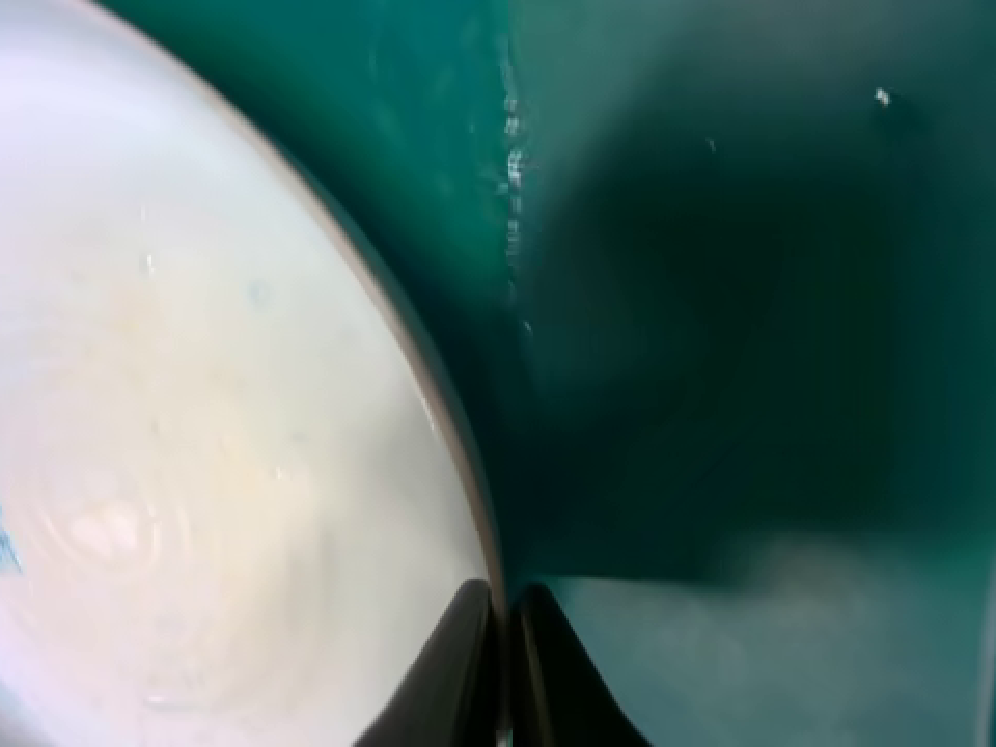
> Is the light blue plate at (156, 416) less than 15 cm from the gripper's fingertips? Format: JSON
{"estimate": true}
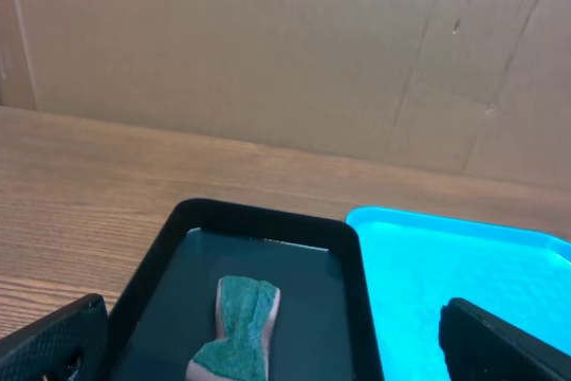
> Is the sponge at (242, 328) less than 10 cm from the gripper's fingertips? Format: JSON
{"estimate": false}
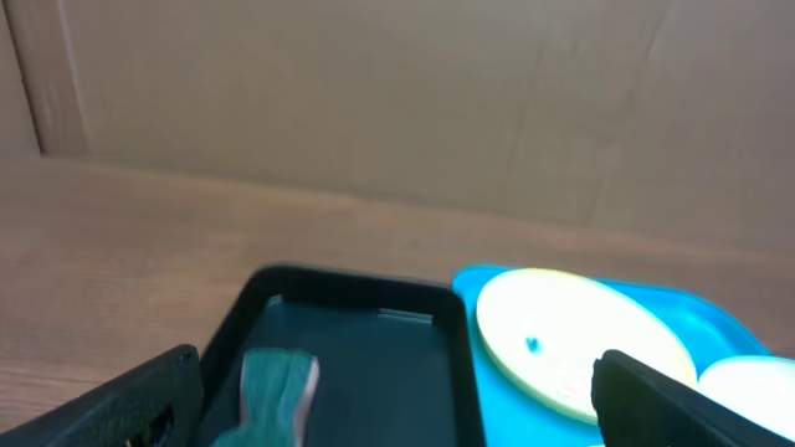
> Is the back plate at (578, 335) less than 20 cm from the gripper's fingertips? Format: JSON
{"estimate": false}
